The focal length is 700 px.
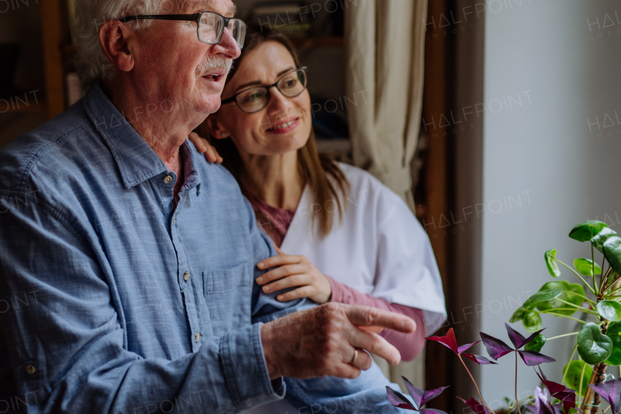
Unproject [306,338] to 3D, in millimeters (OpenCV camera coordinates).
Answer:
(-6, 184, 992)

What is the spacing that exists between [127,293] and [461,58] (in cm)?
126

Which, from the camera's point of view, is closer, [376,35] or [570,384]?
[570,384]

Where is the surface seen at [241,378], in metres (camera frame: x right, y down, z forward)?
(-0.10, 0.24, 0.98)

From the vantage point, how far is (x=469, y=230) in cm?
197

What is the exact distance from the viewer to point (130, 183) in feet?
3.81

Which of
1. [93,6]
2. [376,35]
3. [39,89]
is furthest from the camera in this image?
[39,89]

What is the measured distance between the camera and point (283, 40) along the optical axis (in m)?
1.68

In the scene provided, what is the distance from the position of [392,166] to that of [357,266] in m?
0.39

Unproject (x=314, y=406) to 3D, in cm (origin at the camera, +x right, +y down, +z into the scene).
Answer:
(1, 39, 140)

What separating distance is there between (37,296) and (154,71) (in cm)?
45

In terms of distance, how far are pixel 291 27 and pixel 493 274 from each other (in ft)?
2.98

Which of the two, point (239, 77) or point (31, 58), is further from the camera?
point (31, 58)

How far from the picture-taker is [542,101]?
1760 millimetres

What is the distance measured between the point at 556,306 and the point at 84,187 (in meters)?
0.81

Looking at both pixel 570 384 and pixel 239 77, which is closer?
pixel 570 384

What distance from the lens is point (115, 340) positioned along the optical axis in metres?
1.02

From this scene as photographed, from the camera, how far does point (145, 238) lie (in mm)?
1170

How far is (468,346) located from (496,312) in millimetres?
893

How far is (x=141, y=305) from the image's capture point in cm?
114

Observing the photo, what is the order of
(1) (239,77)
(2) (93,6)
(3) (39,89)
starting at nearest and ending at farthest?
(2) (93,6) < (1) (239,77) < (3) (39,89)

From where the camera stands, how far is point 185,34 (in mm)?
1203

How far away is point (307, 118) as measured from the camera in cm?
166
